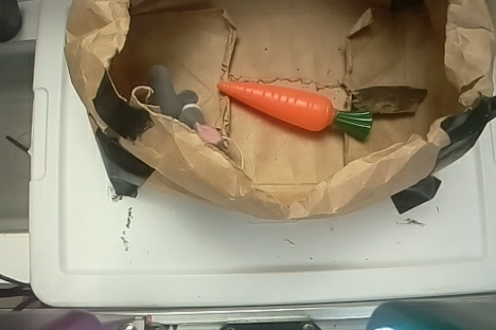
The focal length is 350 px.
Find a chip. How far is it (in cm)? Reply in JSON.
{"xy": [387, 99], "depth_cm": 27.5}
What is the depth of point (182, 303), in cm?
27.6
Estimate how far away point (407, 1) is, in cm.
27.7
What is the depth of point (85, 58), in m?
0.179
